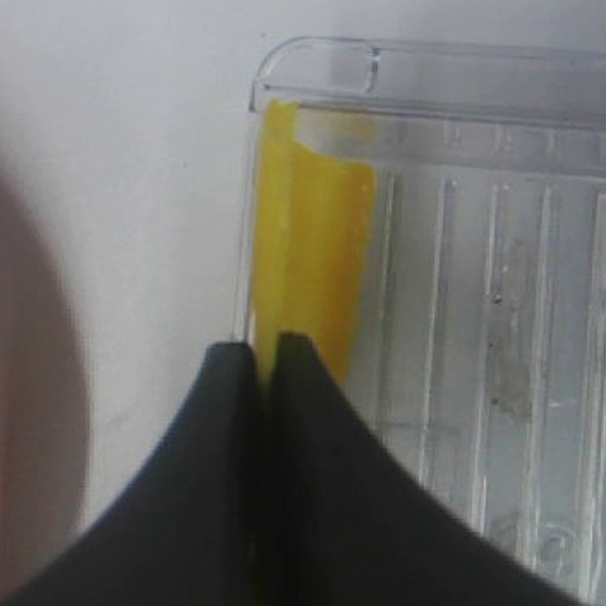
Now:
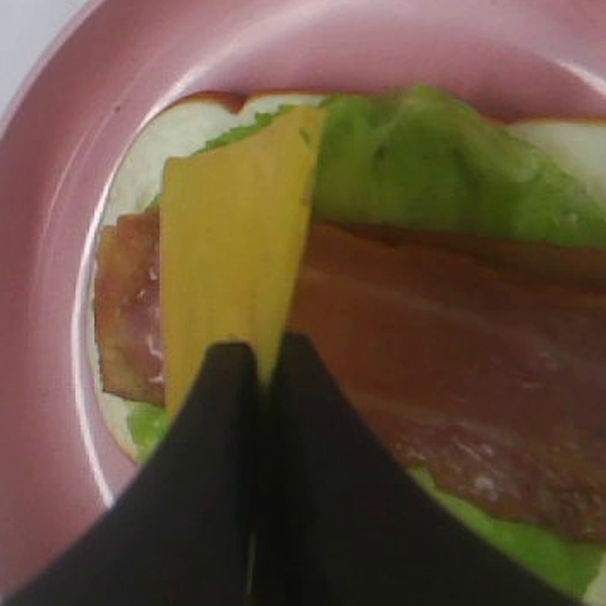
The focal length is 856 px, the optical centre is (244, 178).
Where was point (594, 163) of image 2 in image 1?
out of view
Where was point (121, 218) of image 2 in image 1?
out of view
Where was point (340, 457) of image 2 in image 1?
on the gripper
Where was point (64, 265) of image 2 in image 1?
out of view
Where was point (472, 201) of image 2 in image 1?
out of view
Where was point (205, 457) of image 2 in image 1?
on the gripper
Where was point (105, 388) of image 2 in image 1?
out of view
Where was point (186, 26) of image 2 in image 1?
out of view
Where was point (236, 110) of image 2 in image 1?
out of view
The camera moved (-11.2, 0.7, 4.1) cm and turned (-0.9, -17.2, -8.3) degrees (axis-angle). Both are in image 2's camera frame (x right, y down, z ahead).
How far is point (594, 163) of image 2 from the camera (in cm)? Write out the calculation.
Match in image 1: out of view, so can't triangulate
Depth ~ 15.8 cm
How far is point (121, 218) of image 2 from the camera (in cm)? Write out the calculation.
Match in image 1: out of view, so can't triangulate
Depth ~ 19.8 cm
